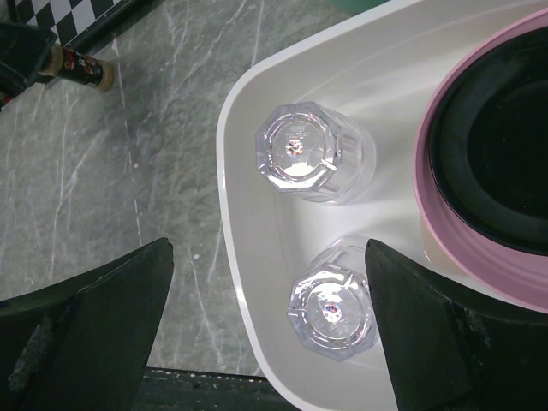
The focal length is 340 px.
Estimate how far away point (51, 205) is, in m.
0.49
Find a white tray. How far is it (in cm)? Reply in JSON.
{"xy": [375, 68], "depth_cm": 27.4}
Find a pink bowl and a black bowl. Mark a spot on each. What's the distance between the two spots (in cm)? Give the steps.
Pink bowl: at (516, 274), depth ≈ 23.2 cm
Black bowl: at (488, 133), depth ≈ 23.7 cm
Offset across the image ≈ 10.1 cm
Depth offset = 23.7 − 23.2 = 0.5 cm
Straight-line distance = √(offset across the image² + depth offset²) = √(10.1² + 0.5²) = 10.1 cm
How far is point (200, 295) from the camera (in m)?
0.39
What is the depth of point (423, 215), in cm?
24.7
